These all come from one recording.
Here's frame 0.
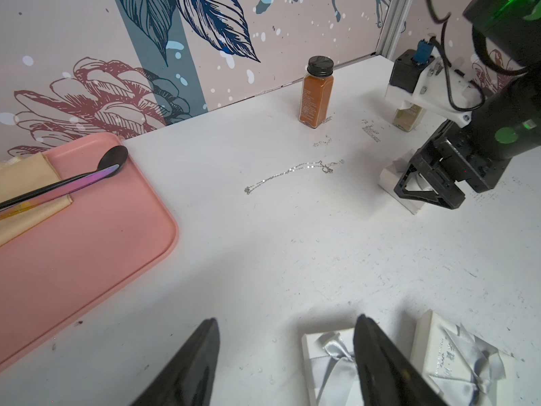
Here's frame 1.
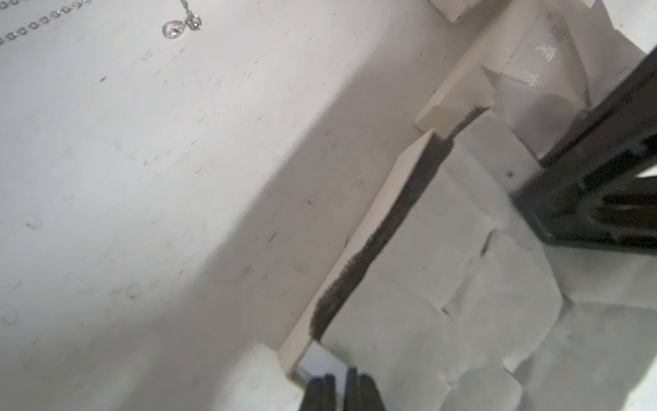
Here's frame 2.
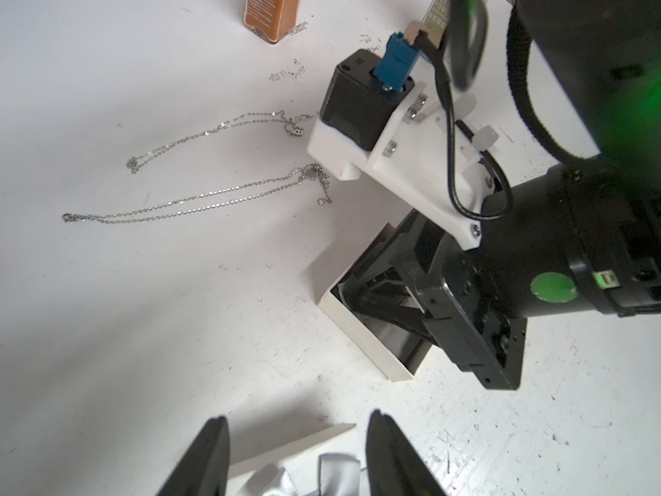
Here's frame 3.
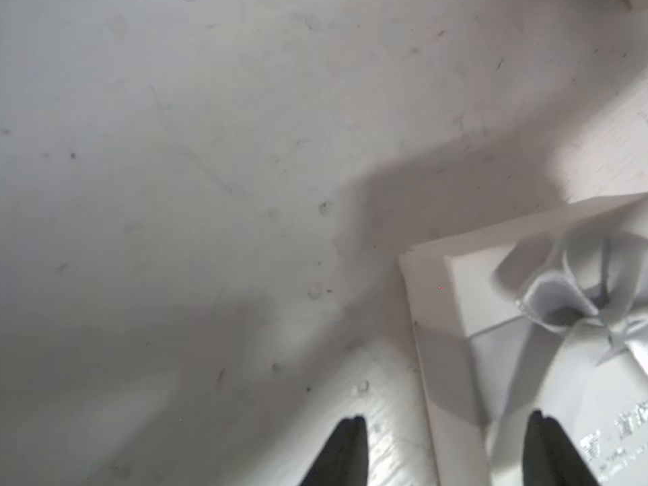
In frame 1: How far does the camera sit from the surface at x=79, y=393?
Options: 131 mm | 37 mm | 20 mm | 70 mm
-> 131 mm
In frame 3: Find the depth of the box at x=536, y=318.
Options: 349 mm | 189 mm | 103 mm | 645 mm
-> 103 mm
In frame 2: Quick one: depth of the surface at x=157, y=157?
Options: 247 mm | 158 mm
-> 247 mm
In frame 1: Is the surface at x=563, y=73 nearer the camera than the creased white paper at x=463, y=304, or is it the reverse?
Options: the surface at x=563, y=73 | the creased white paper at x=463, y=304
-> the creased white paper at x=463, y=304
